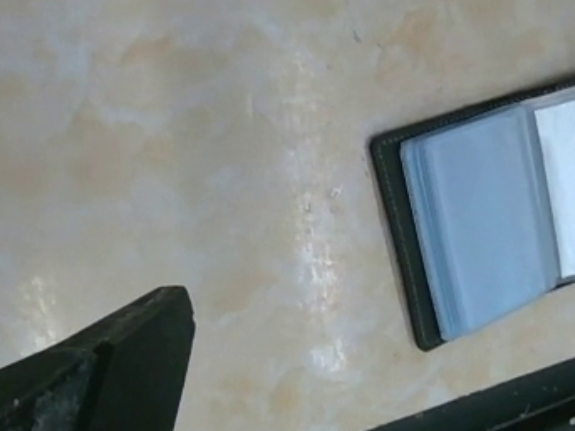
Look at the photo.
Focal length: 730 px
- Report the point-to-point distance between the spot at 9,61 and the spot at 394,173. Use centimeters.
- 15.4 centimetres
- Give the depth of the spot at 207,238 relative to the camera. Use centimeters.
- 29.5 centimetres
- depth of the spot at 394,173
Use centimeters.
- 31.3 centimetres
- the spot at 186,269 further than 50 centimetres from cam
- no
